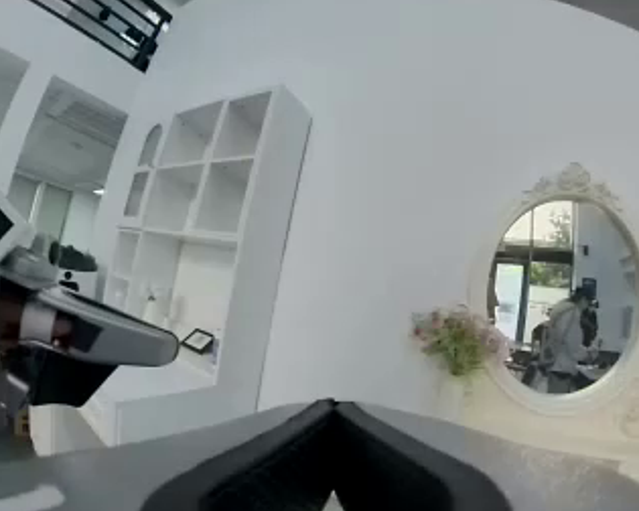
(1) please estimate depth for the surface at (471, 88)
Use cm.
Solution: roughly 96.1 centimetres
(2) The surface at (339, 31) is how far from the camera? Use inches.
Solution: roughly 52.5 inches
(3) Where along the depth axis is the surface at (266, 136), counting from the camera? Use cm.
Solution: roughly 108.6 centimetres
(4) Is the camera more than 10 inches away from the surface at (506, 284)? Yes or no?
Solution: yes
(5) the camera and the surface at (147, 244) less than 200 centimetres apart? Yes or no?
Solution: yes
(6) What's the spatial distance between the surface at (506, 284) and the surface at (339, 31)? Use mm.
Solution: roughly 1392 millimetres
